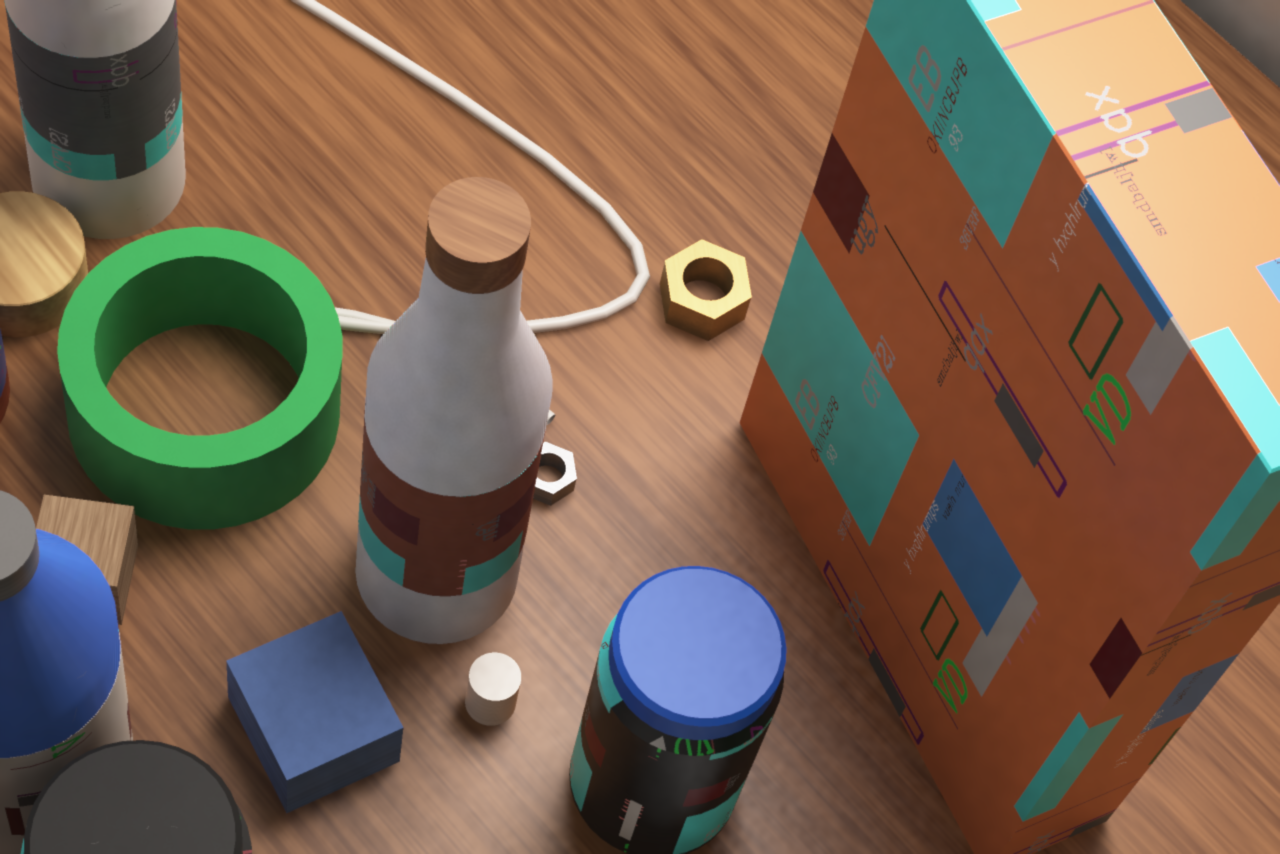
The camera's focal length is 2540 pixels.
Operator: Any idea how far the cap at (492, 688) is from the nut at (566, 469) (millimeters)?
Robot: About 101 millimeters
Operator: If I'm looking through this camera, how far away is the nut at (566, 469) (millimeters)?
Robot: About 953 millimeters
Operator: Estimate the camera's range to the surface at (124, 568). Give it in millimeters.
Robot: About 897 millimeters
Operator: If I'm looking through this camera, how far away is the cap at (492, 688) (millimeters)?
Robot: About 892 millimeters
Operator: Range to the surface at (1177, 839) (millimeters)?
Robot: About 921 millimeters
